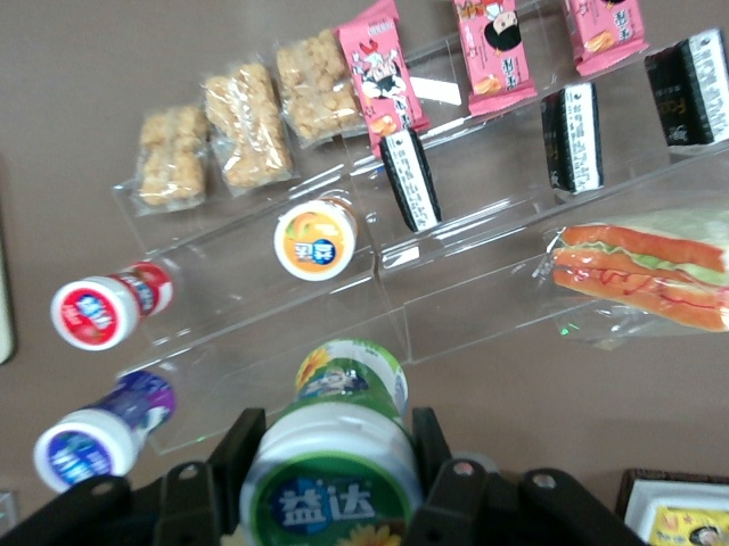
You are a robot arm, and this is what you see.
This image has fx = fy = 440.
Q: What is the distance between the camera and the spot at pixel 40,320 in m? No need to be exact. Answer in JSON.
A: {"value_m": 0.51}
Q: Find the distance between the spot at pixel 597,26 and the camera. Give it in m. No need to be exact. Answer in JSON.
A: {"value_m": 0.36}
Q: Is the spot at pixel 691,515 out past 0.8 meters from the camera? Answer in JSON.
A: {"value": false}
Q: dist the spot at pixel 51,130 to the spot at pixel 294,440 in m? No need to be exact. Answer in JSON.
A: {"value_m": 0.51}
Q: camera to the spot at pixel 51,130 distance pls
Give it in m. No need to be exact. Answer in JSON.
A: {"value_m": 0.46}
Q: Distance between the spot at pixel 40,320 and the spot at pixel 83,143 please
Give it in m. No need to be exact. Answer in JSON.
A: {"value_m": 0.22}
